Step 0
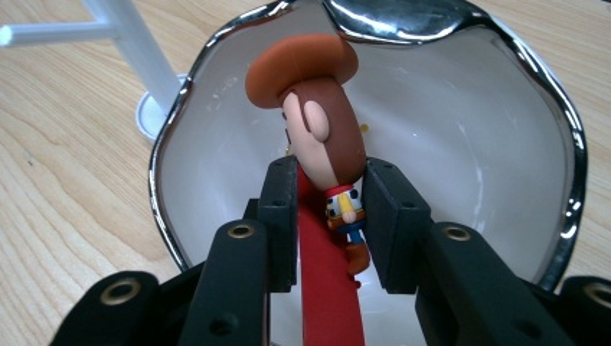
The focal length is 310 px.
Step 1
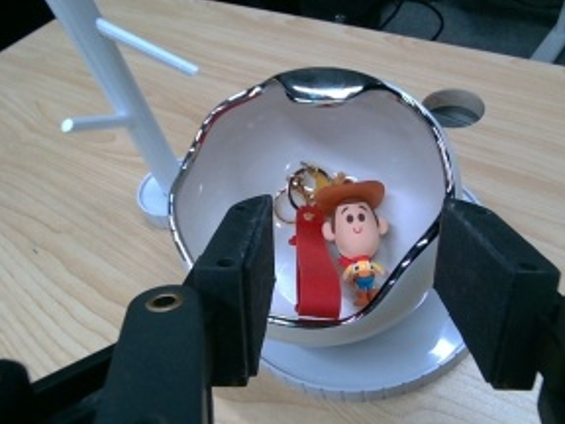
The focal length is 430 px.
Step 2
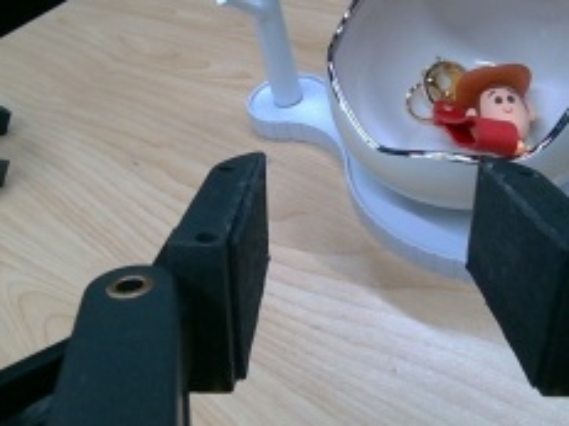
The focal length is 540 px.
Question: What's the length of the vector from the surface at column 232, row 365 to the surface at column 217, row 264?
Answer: 1.7 centimetres

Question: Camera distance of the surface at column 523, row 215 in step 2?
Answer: I'd estimate 8.1 centimetres.

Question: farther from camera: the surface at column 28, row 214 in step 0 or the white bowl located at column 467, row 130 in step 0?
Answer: The surface at column 28, row 214 in step 0, by depth.

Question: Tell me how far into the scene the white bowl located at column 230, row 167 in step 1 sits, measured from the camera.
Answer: Maybe 24.4 centimetres.

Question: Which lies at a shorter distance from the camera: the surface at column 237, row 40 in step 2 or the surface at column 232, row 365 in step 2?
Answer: The surface at column 232, row 365 in step 2 is nearer.

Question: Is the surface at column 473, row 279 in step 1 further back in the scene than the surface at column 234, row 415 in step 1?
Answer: No

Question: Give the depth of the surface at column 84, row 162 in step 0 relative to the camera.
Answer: Close to 21.8 centimetres.

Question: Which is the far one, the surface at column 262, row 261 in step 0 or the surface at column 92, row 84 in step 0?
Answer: My answer is the surface at column 92, row 84 in step 0.

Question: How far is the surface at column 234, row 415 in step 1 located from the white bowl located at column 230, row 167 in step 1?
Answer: I'd say 13.3 centimetres.

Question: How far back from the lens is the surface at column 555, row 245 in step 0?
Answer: About 8.1 centimetres.

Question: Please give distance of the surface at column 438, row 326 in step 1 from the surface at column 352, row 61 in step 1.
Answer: About 27.7 centimetres, straight-line.

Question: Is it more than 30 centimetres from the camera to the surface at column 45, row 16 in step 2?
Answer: Yes

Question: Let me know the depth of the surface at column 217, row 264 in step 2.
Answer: Roughly 7.5 centimetres.

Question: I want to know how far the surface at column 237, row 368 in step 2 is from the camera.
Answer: Roughly 8.3 centimetres.

